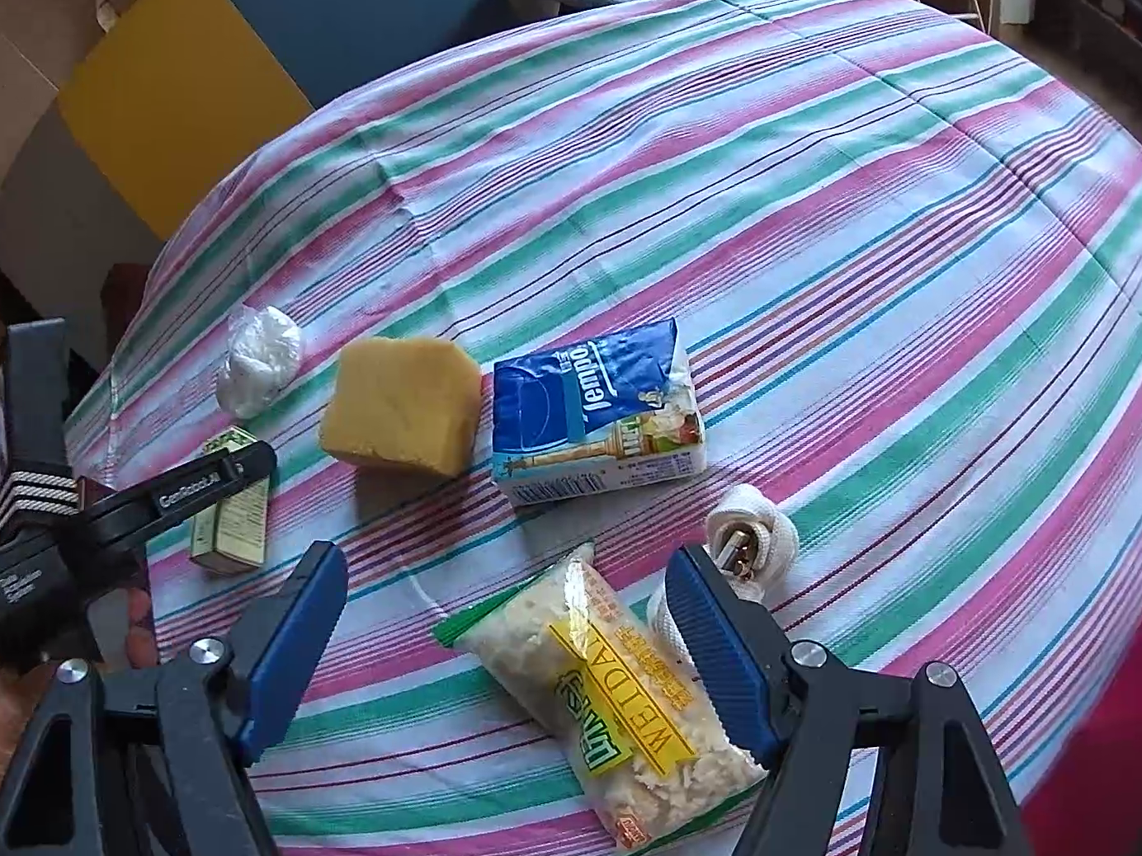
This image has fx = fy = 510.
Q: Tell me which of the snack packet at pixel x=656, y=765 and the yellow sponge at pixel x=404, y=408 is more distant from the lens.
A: the yellow sponge
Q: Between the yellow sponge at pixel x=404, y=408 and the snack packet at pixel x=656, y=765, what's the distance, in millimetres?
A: 155 millimetres
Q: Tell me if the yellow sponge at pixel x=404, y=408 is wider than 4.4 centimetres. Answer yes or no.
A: yes
